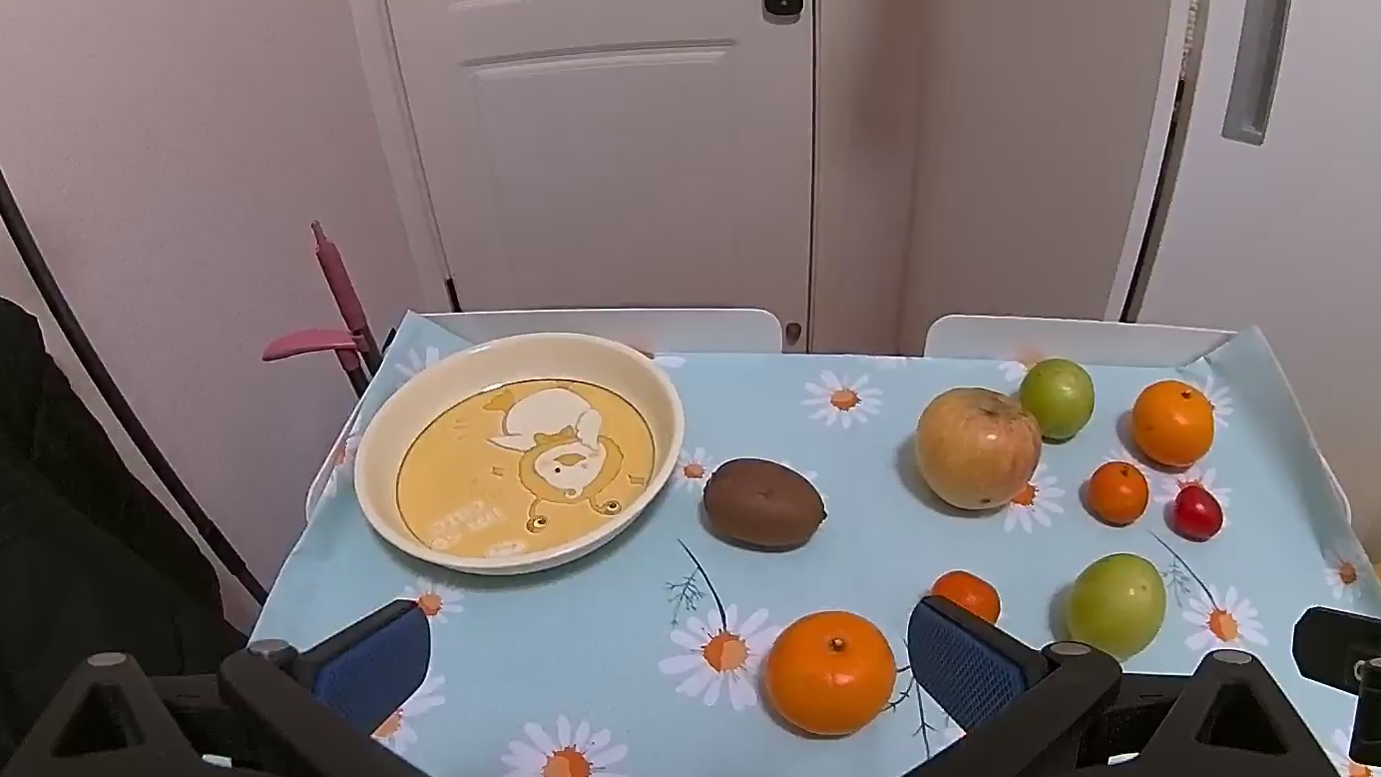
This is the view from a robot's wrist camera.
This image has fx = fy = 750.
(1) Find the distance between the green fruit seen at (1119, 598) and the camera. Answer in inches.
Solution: approx. 11.8 in
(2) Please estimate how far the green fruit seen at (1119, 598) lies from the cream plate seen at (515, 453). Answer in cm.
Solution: approx. 35.3 cm
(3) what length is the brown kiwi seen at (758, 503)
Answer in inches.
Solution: approx. 2.5 in
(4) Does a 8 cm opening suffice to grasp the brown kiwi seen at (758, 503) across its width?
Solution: yes
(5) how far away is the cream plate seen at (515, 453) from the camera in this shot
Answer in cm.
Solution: approx. 45.8 cm
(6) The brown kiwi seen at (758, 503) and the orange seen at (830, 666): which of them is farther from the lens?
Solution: the brown kiwi
